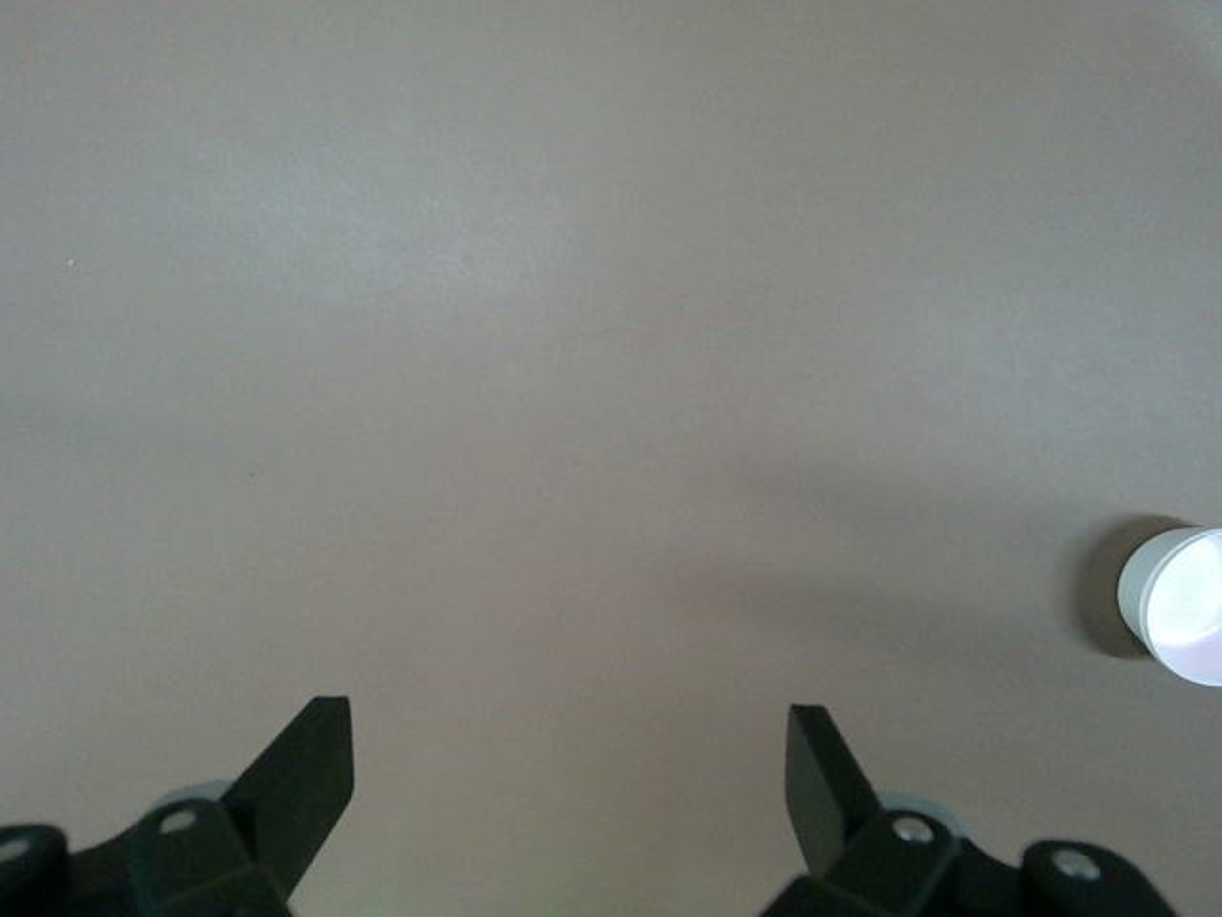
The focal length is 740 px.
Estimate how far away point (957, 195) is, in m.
0.54
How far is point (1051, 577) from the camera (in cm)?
58.5
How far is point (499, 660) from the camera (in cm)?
60.7
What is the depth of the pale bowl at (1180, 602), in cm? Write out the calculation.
True span ~ 10.0 cm
Edges: (1168, 532), (1168, 667)
Span in pixels = 667 - 532 = 135 px
Distance from the camera = focal length * true span / span in pixels = 740 * 10.0 / 135 = 54.8 cm
